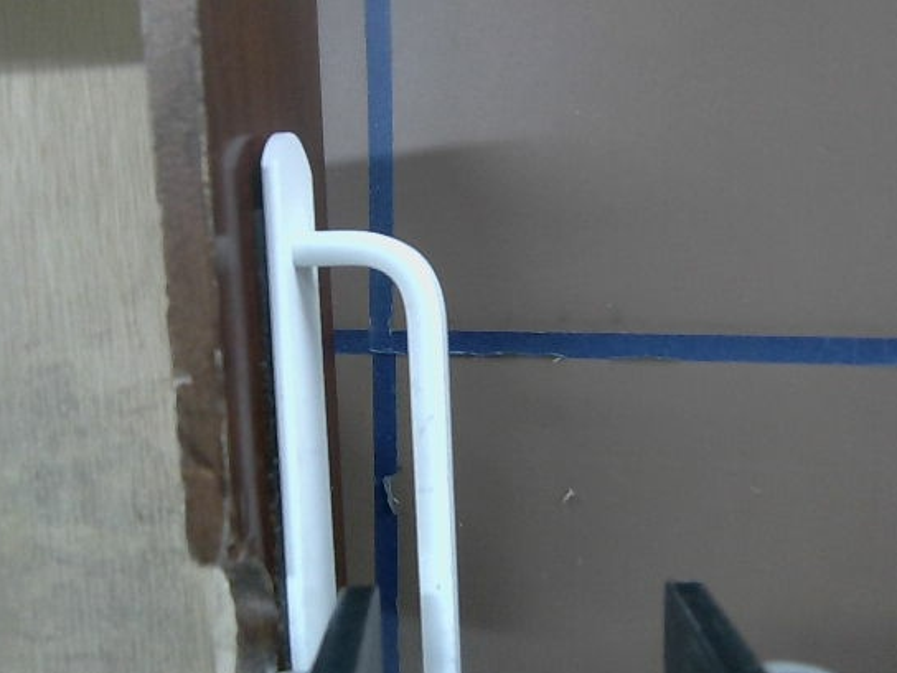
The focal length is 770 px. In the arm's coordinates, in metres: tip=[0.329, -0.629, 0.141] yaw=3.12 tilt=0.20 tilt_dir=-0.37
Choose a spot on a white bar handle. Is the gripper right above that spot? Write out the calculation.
White bar handle: at (297, 249)
Spot straight below the gripper: (565, 479)
Gap right in the image ≈ -0.042 m
Gap up in the image ≈ 0.078 m
Image right, in the arm's axes = (cos(yaw), sin(yaw)) = (cos(3.12), sin(3.12)) = (-1.000, 0.022)
Image up, in the arm's axes = (-sin(yaw), cos(yaw)) = (-0.022, -1.000)
Move = gap right · image right + gap up · image up = -0.042 · (-1.000, 0.022) + 0.078 · (-0.022, -1.000) = (0.040, -0.079) m
New position = tip + move = (0.329, -0.629) + (0.040, -0.079) = (0.369, -0.708) m
Length of the move = √(0.040² + (-0.079)²) = 0.089 m
Lined up (within 0.02 m)? 0.089 ≥ 0.02, so no
